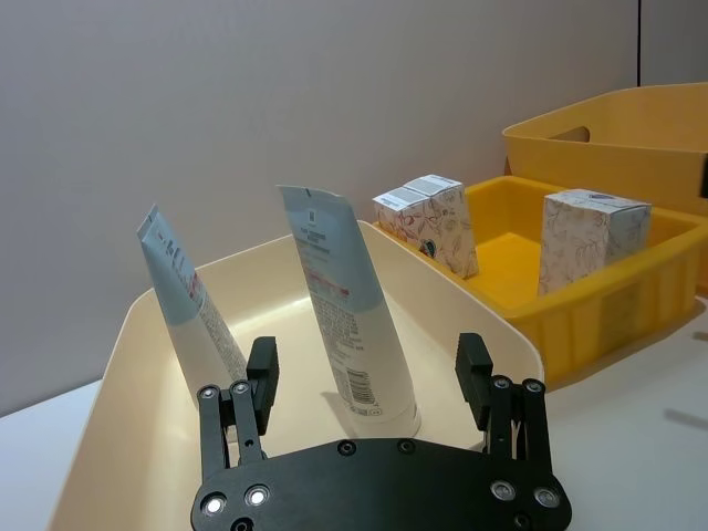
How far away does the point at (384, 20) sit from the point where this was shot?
0.432 meters
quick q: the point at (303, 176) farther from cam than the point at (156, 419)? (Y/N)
Y
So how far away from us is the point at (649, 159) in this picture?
0.326 meters
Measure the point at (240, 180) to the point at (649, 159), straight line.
0.359 meters
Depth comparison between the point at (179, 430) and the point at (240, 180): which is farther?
The point at (240, 180)
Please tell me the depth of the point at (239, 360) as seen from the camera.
0.318 meters
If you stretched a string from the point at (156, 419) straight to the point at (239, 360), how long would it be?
0.097 meters
